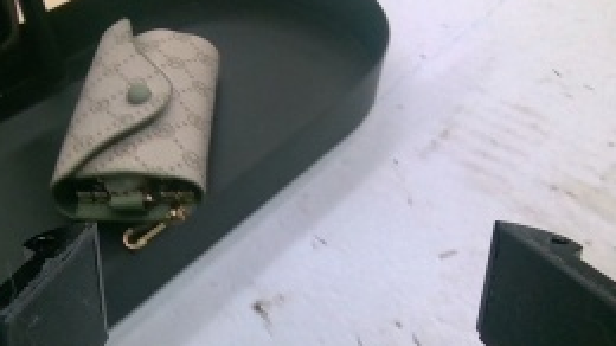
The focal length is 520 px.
Not the length, the width: how wide is the beige patterned key pouch at pixel 129,178? Use a full sentence.
=> The physical width of the beige patterned key pouch at pixel 129,178 comes out to 60 millimetres.
